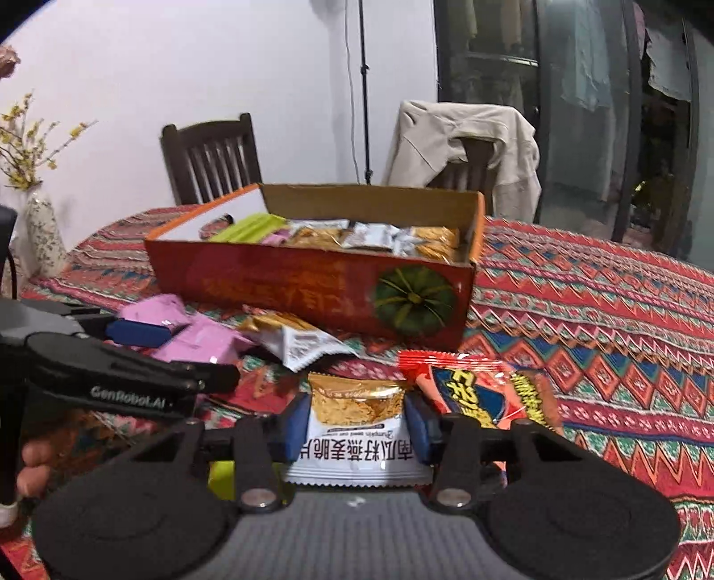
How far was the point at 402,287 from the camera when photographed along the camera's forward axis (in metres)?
0.214

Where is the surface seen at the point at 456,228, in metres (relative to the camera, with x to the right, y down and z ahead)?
(0.121, -0.115, 0.386)

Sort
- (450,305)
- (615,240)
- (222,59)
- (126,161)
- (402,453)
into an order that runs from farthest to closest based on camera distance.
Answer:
(615,240), (222,59), (126,161), (450,305), (402,453)

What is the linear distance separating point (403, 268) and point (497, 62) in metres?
1.868

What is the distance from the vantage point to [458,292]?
20.2 centimetres

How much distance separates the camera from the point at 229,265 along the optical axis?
0.257 m

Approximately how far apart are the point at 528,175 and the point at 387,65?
103.5 centimetres

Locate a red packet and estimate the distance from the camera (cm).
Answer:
[482, 393], 13.1 cm

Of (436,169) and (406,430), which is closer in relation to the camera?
(406,430)

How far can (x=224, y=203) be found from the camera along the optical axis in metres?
0.393

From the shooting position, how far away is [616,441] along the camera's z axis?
0.489 ft

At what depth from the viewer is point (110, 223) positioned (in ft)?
2.095

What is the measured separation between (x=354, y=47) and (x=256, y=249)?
1795 mm

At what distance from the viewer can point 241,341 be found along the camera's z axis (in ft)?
0.721

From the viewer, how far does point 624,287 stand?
0.979 ft

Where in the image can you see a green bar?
[221, 481]

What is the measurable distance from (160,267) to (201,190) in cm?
72.5

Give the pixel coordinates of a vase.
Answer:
[43, 236]

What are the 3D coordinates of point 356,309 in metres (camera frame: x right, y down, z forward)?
(-0.001, -0.009, 0.238)

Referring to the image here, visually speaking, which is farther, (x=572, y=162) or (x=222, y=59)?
(x=572, y=162)
